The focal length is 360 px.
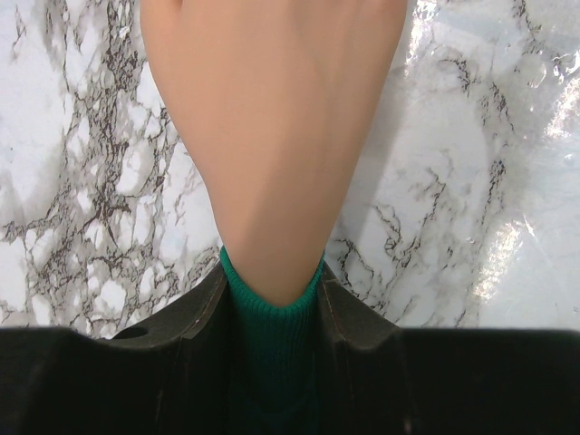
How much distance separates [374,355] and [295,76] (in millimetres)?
83

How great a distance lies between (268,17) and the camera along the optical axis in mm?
100

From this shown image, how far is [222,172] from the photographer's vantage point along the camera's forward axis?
11.4 centimetres

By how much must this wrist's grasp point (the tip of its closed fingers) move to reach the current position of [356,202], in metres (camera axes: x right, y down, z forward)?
(0.040, -0.029, 0.039)

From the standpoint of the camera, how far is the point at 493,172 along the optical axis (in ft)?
0.55

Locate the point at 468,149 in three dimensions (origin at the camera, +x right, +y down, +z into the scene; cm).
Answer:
(8.5, -3.5, 17.0)

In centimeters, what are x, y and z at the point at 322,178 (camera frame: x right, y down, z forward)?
(0.9, -1.4, 11.2)

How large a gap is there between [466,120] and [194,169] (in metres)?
0.15

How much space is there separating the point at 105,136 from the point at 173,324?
194 millimetres

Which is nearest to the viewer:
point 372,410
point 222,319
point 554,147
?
point 372,410

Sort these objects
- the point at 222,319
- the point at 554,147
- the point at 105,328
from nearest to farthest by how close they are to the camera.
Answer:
the point at 222,319 < the point at 554,147 < the point at 105,328

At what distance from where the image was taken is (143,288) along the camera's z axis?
0.774ft

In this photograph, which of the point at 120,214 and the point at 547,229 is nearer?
the point at 547,229

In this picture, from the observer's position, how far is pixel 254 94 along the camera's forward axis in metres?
0.10

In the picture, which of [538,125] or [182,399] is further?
[538,125]

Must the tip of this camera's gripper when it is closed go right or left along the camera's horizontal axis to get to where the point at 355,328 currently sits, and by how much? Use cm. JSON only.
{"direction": "right", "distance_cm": 2.0}

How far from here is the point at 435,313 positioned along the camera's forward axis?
0.18 m

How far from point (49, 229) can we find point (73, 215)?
2.7 centimetres

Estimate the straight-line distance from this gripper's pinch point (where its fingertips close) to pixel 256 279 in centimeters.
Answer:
3.5

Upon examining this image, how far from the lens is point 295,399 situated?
0.12 metres

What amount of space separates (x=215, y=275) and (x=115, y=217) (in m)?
0.15

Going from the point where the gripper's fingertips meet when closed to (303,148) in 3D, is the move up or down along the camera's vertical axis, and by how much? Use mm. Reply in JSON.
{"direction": "up", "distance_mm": 41}

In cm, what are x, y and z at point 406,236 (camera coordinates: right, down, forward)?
(5.9, 0.7, 18.3)

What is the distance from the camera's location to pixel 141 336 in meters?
0.07

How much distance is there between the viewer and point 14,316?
0.28m

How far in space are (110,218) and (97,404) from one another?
216mm

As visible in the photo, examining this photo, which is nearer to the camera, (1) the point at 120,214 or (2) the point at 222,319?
(2) the point at 222,319
